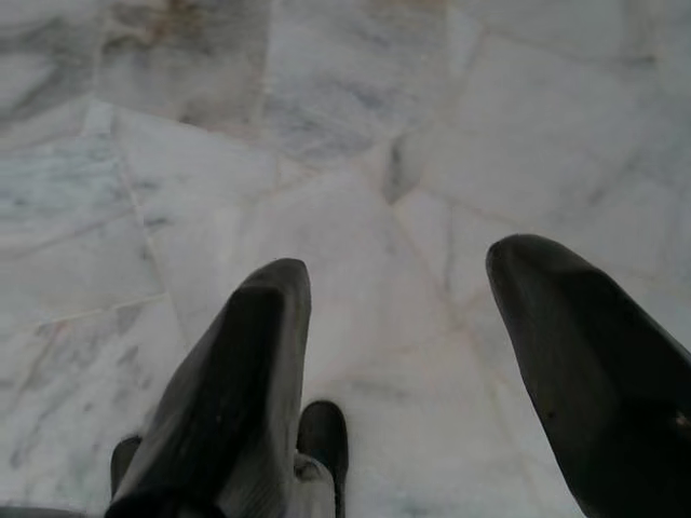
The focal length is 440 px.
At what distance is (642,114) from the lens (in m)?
0.817

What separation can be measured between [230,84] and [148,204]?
0.856 ft

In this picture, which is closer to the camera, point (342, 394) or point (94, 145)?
point (342, 394)

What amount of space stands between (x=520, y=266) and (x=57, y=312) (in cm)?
78.5

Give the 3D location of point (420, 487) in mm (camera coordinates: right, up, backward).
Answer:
(97, -319, -599)

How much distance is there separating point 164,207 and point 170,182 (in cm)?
4.5

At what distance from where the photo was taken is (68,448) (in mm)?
640

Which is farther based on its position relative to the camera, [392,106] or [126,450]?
[392,106]

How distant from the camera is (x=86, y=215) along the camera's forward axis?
730mm

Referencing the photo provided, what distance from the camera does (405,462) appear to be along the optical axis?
60.6 centimetres

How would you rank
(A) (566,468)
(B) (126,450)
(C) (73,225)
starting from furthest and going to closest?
(C) (73,225) > (B) (126,450) > (A) (566,468)

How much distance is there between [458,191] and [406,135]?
0.411 feet

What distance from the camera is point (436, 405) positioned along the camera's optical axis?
61.6cm

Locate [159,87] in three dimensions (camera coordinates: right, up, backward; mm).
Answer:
(-355, 311, -812)

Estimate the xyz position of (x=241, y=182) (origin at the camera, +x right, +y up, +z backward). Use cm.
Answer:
(-17.6, 11.6, -71.4)

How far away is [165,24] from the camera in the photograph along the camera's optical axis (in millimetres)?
850

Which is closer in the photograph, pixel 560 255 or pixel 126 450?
pixel 560 255

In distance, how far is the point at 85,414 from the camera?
25.49 inches

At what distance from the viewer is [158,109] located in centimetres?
79.4

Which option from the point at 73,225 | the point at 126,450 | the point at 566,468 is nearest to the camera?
the point at 566,468

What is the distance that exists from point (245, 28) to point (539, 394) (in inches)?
35.39

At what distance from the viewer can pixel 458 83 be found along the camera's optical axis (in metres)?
0.761

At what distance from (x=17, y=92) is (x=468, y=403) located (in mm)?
999
